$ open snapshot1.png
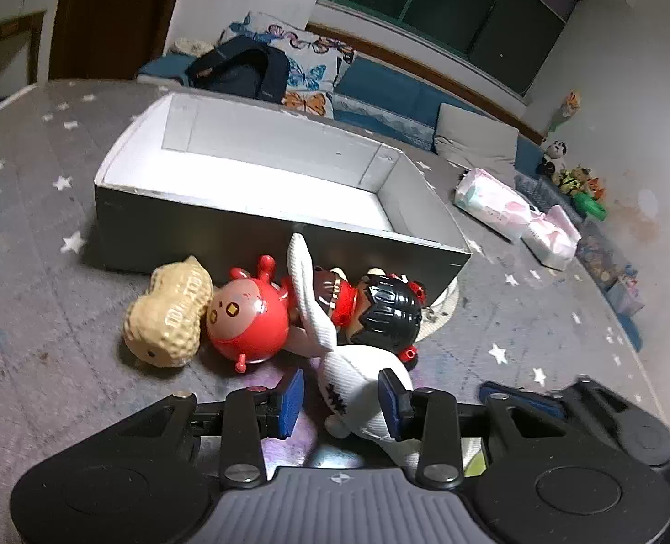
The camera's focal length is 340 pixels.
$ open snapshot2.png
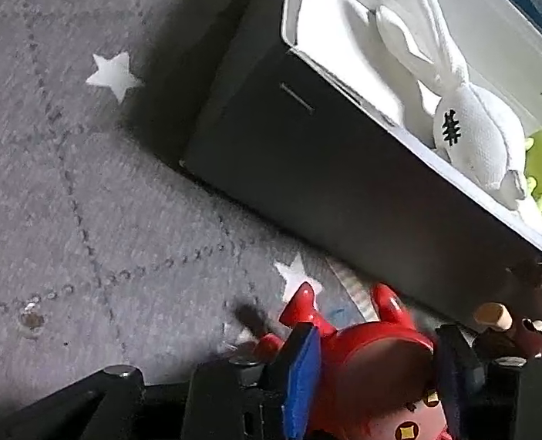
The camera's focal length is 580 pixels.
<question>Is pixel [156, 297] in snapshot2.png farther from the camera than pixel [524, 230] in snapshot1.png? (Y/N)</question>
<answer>N.</answer>
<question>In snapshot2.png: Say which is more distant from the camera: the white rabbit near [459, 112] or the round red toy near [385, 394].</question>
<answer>The white rabbit.</answer>
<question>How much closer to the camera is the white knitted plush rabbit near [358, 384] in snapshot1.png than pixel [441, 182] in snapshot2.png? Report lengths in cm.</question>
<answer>2.9 centimeters.</answer>
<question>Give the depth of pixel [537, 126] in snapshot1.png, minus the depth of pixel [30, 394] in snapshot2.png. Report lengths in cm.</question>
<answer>222.9 centimeters.</answer>
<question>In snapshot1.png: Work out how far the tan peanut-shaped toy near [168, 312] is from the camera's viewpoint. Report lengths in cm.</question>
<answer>About 15.8 centimeters.</answer>
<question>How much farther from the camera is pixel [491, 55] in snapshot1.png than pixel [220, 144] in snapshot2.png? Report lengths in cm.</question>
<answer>207.9 centimeters.</answer>
